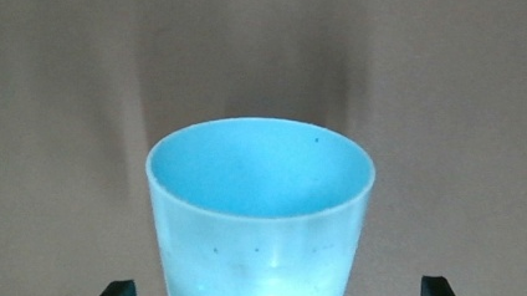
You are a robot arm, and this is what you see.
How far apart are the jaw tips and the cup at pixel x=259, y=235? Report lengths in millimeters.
The fingertips are 45mm from the cup at pixel x=259, y=235.

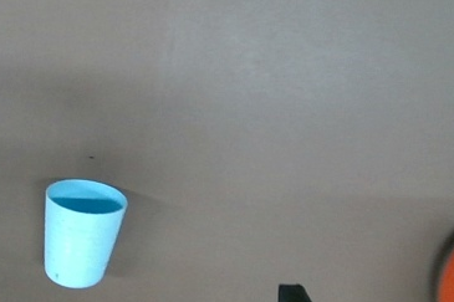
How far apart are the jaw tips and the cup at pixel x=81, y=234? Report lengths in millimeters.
The fingertips are 268mm from the cup at pixel x=81, y=234.

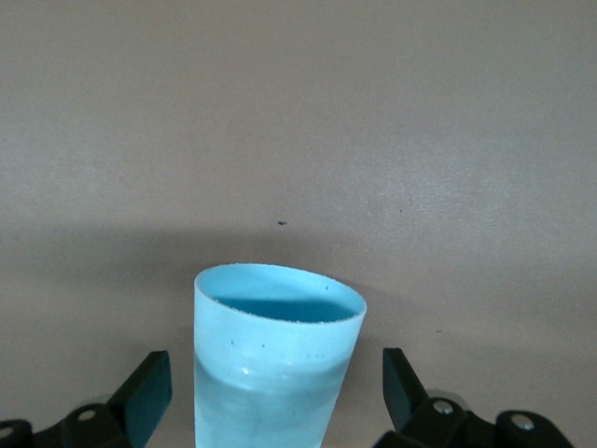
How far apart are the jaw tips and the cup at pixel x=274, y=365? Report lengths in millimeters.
The fingertips are 36mm from the cup at pixel x=274, y=365.

